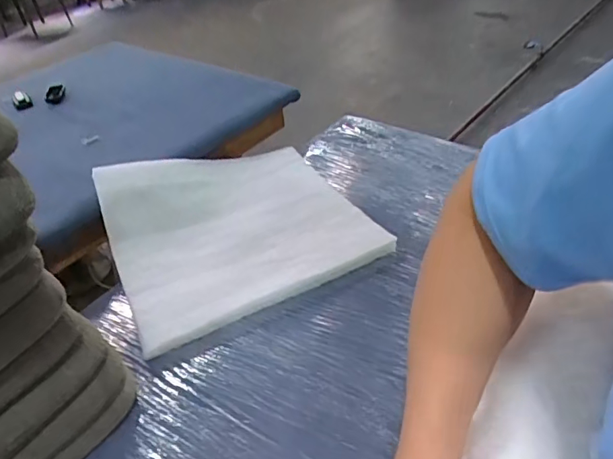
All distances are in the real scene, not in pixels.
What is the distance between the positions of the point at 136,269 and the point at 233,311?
0.24 m

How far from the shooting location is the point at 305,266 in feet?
3.42

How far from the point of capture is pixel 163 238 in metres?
1.12

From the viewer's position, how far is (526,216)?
0.31 m

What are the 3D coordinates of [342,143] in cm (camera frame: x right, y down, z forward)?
(10.9, -25.9, 147.5)

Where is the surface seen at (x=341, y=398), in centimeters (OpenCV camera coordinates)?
(5.9, 28.4, 82.1)

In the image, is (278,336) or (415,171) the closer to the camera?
(278,336)

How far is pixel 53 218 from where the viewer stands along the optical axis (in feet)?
3.74

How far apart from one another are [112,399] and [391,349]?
48.5cm

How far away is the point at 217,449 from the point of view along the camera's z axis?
30.41 inches

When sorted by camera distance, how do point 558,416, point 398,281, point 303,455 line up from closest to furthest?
point 558,416 → point 303,455 → point 398,281

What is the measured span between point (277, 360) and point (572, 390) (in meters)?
0.59

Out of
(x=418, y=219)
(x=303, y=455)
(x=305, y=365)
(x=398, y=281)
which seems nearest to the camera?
(x=303, y=455)

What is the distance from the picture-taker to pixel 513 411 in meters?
0.35

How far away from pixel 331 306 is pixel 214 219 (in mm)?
376

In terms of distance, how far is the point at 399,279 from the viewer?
103.3 cm

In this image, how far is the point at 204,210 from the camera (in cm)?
119.2

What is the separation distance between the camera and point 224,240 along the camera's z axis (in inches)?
43.98

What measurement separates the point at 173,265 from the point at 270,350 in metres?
0.30

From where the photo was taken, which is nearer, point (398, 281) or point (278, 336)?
point (278, 336)

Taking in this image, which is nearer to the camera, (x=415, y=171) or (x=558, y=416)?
(x=558, y=416)

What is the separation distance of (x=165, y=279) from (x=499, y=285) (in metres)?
0.78

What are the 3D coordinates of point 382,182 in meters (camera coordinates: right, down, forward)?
(0.200, -0.124, 1.292)
